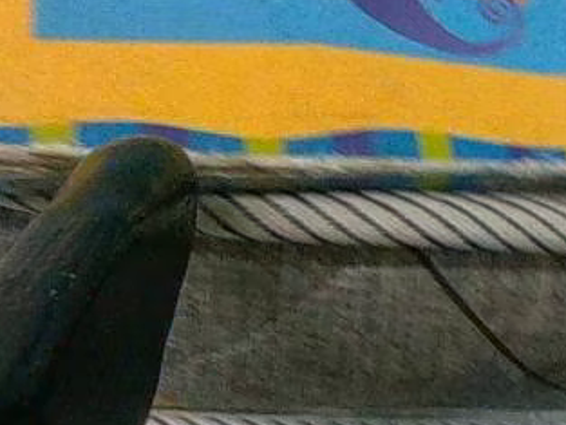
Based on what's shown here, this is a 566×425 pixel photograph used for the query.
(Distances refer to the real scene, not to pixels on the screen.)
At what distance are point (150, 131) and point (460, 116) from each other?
0.052 metres

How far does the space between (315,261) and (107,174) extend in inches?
2.10

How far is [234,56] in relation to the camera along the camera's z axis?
4.85 inches

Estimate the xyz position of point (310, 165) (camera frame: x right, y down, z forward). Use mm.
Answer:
(5, -8, 120)

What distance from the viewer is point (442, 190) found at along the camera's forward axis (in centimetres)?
12.7

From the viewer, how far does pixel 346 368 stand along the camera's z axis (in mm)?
156

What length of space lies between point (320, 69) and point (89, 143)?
0.039m

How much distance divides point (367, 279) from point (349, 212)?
18 millimetres

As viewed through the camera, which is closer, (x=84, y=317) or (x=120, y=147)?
(x=84, y=317)

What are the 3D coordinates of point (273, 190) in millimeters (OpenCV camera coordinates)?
(-1, -4, 122)

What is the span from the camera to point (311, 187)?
0.123 meters

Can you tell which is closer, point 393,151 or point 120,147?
point 120,147

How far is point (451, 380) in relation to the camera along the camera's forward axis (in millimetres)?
161

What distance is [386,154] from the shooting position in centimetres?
12.2

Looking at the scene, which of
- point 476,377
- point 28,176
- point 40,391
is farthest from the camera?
point 476,377

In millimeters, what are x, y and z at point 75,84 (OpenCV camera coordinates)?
(-32, -20, 119)

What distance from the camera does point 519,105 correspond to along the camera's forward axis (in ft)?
0.421

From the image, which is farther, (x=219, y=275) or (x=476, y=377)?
(x=476, y=377)

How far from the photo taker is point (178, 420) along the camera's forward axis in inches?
6.98

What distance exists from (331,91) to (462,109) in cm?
2.3

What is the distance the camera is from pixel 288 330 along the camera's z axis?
145 millimetres

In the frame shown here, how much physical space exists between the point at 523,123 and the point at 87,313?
0.088 meters

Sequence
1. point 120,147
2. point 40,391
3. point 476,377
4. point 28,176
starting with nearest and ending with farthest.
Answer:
1. point 40,391
2. point 120,147
3. point 28,176
4. point 476,377
